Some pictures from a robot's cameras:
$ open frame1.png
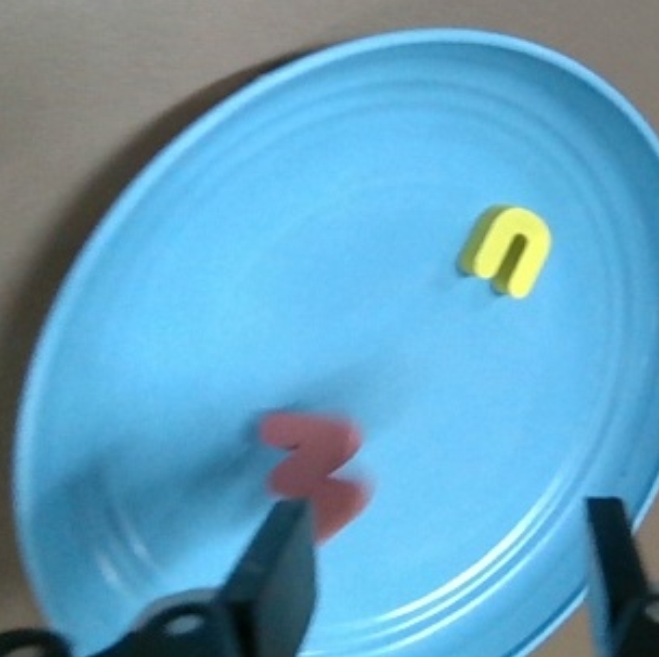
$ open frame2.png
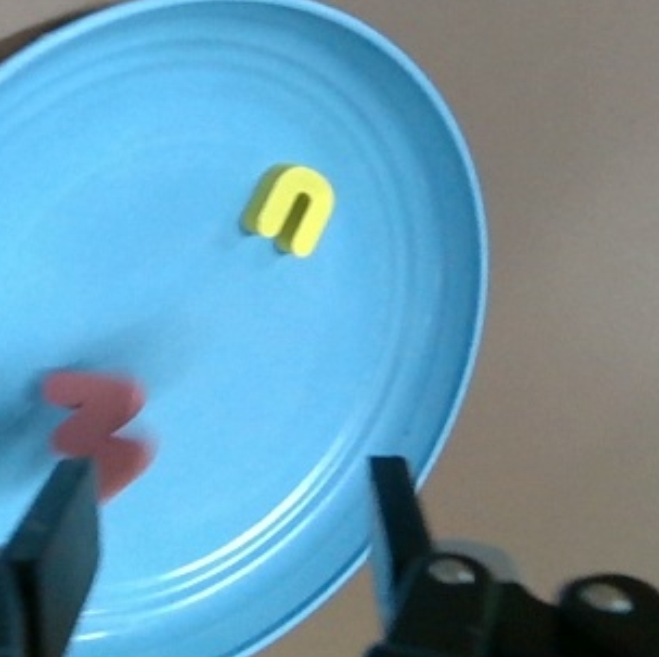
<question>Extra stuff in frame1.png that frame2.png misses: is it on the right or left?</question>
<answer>left</answer>
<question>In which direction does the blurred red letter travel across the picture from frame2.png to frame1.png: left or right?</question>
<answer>right</answer>
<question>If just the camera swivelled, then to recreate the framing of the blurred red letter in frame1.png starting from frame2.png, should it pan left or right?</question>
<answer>left</answer>
